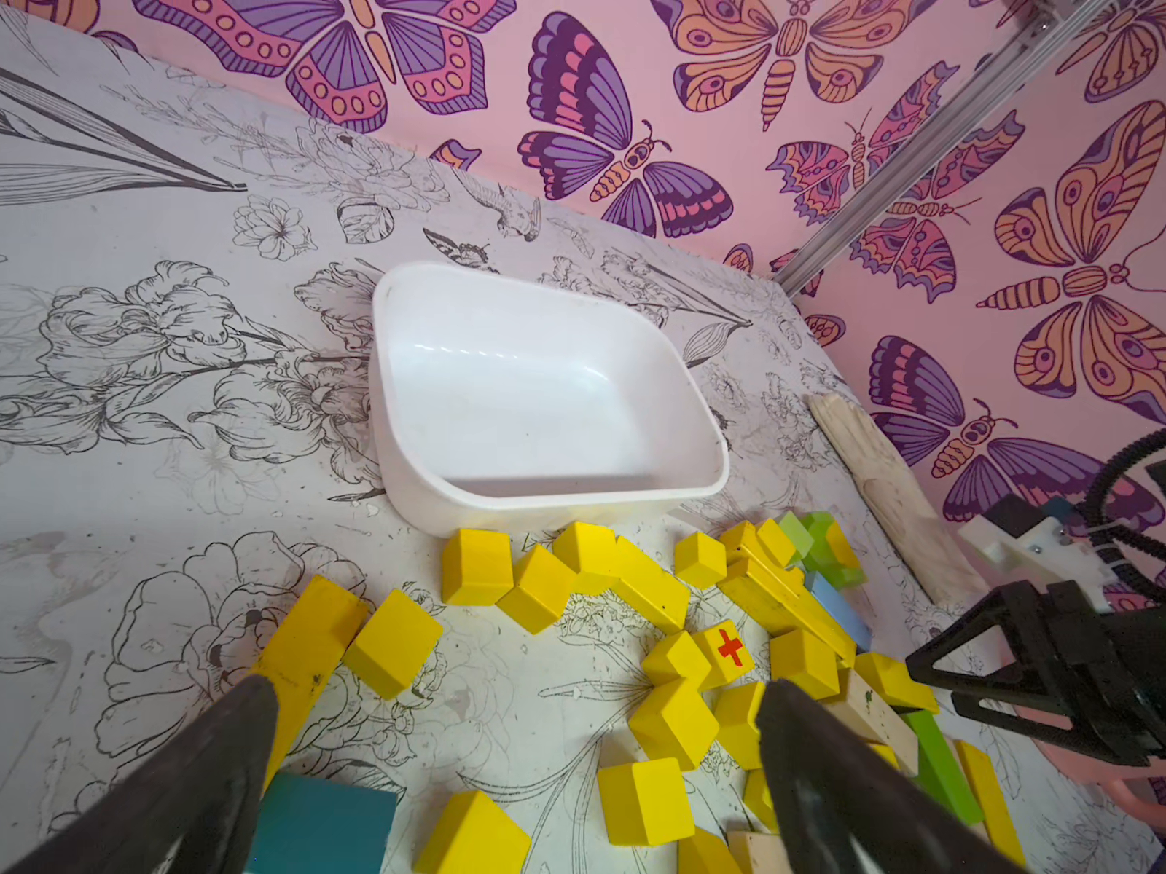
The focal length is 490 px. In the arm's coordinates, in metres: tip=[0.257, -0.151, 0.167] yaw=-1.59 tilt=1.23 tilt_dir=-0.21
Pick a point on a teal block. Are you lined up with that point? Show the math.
Teal block: at (322, 824)
Going straight down, the gripper lands at: (365, 788)
Offset right in the image ≈ -0.011 m
Offset up in the image ≈ -0.009 m
Image right, in the arm's axes = (cos(yaw), sin(yaw)) = (cos(-1.59), sin(-1.59)) = (-0.019, -1.000)
Image up, in the arm's axes = (-sin(yaw), cos(yaw)) = (1.000, -0.019)
Move = offset right · image right + offset up · image up = -0.011 · (-0.019, -1.000) + (-0.009) · (1.000, -0.019) = (-0.009, 0.011) m
Goal = tip + move = (0.257, -0.151) + (-0.009, 0.011) = (0.248, -0.140) m
Length of the move = √((-0.009)² + 0.011²) = 0.014 m
Lined up (within 0.02 m)? 0.014 < 0.02, so yes
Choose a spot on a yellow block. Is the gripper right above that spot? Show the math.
Yellow block: at (648, 814)
Going straight down, the gripper lands at: (365, 788)
Offset right in the image ≈ 0.129 m
Offset up in the image ≈ -0.004 m
Image right, in the arm's axes = (cos(yaw), sin(yaw)) = (cos(-1.59), sin(-1.59)) = (-0.019, -1.000)
Image up, in the arm's axes = (-sin(yaw), cos(yaw)) = (1.000, -0.019)
Move = offset right · image right + offset up · image up = 0.129 · (-0.019, -1.000) + (-0.004) · (1.000, -0.019) = (-0.006, -0.129) m
Goal = tip + move = (0.257, -0.151) + (-0.006, -0.129) = (0.251, -0.280) m
Length of the move = √((-0.006)² + (-0.129)²) = 0.129 m
Lined up (within 0.02 m)? 0.129 ≥ 0.02, so no
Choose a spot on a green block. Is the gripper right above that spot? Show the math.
Green block: at (939, 778)
Going straight down, the gripper lands at: (365, 788)
Offset right in the image ≈ 0.368 m
Offset up in the image ≈ 0.020 m
Image right, in the arm's axes = (cos(yaw), sin(yaw)) = (cos(-1.59), sin(-1.59)) = (-0.019, -1.000)
Image up, in the arm's axes = (-sin(yaw), cos(yaw)) = (1.000, -0.019)
Move = offset right · image right + offset up · image up = 0.368 · (-0.019, -1.000) + 0.020 · (1.000, -0.019) = (0.013, -0.368) m
Goal = tip + move = (0.257, -0.151) + (0.013, -0.368) = (0.270, -0.519) m
Length of the move = √(0.013² + (-0.368)²) = 0.368 m
Lined up (within 0.02 m)? 0.368 ≥ 0.02, so no
